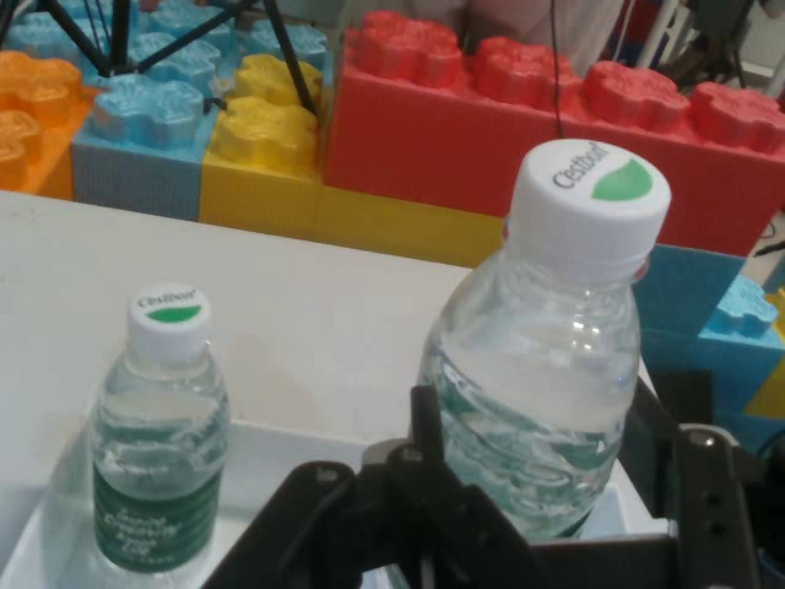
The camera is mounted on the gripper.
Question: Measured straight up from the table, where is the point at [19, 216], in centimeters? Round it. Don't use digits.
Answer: Zero centimetres.

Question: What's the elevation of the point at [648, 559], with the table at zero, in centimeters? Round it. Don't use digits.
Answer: Thirty-one centimetres.

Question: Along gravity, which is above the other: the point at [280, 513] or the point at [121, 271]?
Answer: The point at [280, 513].

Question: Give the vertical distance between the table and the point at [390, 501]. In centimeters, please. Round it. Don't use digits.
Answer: Twenty-nine centimetres.

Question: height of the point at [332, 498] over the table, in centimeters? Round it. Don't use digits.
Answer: Twenty-nine centimetres.

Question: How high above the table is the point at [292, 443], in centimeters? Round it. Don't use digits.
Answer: Seven centimetres.

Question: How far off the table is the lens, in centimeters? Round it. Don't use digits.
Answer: Forty centimetres.

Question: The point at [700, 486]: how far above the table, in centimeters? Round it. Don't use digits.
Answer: Thirty-one centimetres.

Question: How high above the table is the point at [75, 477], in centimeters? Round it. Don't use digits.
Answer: Six centimetres.

